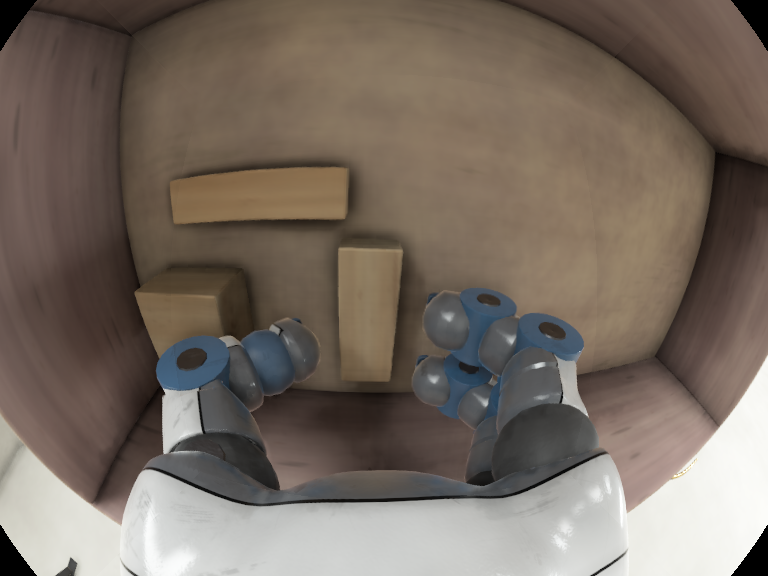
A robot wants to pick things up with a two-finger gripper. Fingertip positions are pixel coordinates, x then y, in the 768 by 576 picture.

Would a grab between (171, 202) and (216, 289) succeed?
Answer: No

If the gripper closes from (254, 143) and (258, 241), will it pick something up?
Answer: Yes

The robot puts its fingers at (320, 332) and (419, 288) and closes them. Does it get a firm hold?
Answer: Yes

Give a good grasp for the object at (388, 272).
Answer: [[318, 310], [417, 313]]

